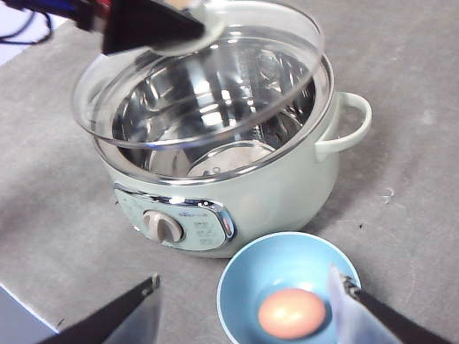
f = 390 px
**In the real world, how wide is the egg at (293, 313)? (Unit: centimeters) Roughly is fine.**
The egg at (293, 313): about 6 cm.

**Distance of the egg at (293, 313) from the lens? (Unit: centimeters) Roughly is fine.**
It's 34 cm away.

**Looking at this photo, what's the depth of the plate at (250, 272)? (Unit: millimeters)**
The depth is 373 mm.

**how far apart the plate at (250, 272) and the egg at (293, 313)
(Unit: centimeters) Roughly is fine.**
Around 6 cm.

